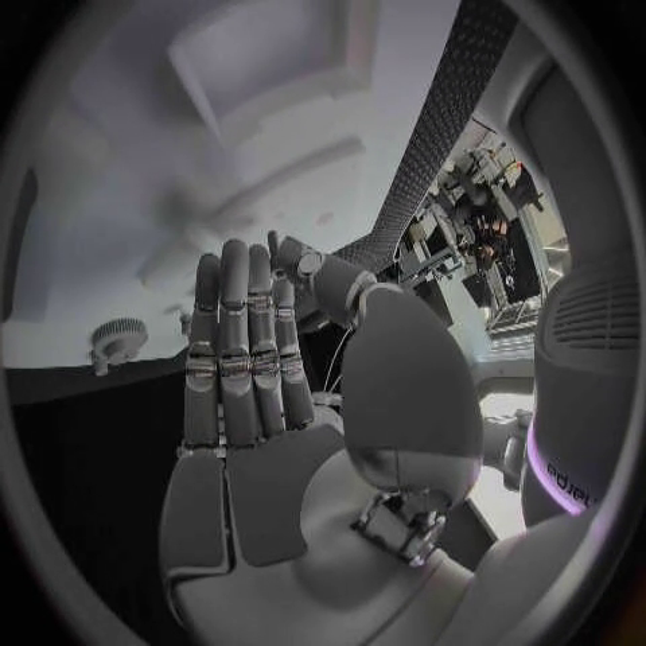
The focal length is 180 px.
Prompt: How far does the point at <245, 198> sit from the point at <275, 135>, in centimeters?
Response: Straight line: 3.9 cm.

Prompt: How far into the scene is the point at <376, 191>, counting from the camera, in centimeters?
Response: That's 16.7 cm.

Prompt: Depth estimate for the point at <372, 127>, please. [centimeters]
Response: About 9.2 cm.

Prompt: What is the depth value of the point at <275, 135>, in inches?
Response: Close to 2.9 in.

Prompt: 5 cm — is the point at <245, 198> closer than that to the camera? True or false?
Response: false

